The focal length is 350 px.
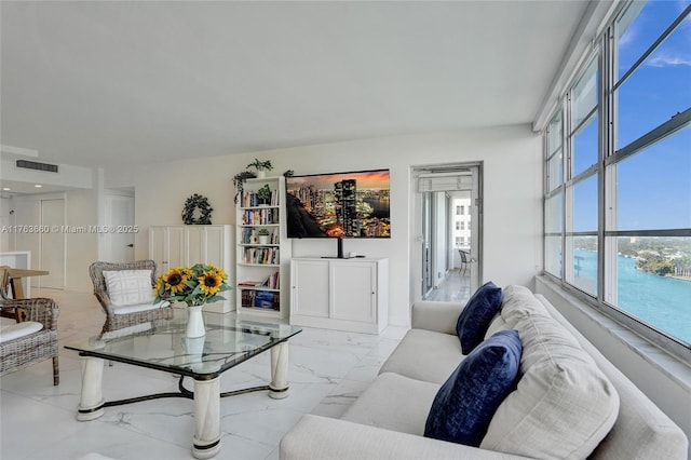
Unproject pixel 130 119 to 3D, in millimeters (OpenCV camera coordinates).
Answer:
(-2400, -1233, 3846)

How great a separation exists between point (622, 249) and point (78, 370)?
161 inches

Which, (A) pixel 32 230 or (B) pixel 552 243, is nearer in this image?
(B) pixel 552 243

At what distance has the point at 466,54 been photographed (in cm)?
247

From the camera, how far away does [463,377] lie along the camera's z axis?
1080mm

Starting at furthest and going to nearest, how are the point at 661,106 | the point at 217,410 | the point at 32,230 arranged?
the point at 32,230, the point at 217,410, the point at 661,106

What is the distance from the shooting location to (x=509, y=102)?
131 inches

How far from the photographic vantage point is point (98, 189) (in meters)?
6.59

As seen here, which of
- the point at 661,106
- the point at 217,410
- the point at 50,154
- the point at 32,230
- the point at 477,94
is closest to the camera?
the point at 661,106

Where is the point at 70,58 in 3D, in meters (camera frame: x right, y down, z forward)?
(-1.99, -1.24, 2.50)

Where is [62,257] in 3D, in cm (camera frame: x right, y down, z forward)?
(-571, 55, 695)

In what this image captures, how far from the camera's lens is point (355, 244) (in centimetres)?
472

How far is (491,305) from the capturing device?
218 cm

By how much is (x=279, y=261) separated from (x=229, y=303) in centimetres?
110

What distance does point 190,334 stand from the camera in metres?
2.43

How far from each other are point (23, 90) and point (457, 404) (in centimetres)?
410

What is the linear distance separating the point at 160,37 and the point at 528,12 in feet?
7.45

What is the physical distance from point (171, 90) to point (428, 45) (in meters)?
2.22

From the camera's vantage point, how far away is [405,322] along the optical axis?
175 inches

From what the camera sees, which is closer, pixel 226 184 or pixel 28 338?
pixel 28 338

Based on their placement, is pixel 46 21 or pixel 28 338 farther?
pixel 28 338

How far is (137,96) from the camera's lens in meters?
3.21

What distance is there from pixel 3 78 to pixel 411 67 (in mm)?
3257
